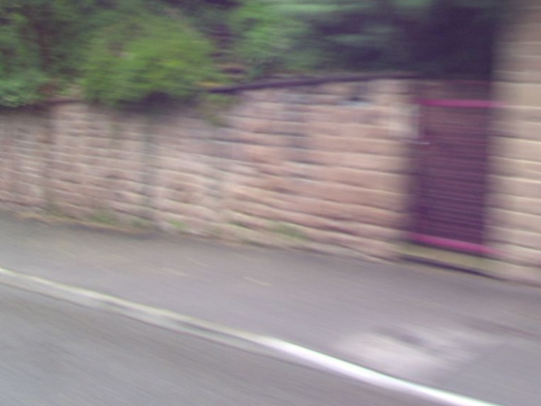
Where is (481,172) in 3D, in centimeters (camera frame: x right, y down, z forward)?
(247, -34, 879)

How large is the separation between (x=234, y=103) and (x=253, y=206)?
1248 mm

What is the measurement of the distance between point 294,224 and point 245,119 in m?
1.42

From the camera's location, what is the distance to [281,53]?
11438mm

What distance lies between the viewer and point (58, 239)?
987cm

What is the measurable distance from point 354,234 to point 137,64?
3.95 m

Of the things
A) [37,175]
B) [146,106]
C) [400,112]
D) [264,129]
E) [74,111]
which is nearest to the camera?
[400,112]

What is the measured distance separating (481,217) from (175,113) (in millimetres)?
4108

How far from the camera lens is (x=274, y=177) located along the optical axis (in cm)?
867

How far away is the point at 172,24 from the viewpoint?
428 inches

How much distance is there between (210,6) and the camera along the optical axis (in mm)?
16091

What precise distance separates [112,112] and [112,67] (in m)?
0.78

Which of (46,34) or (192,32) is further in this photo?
(46,34)

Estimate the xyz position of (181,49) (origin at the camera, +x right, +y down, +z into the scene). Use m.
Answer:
(-1.18, -2.00, 10.08)

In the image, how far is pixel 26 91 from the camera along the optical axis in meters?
12.2

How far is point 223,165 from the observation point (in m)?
9.36

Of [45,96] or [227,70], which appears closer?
[227,70]

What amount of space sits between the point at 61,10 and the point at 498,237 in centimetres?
932

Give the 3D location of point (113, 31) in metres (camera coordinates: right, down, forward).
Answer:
(-2.33, -2.48, 11.15)

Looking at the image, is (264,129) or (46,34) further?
(46,34)

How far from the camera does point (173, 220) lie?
10.2 metres

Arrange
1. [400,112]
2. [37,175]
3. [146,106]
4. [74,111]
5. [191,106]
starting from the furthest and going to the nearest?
1. [37,175]
2. [74,111]
3. [146,106]
4. [191,106]
5. [400,112]

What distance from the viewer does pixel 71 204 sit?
1195cm
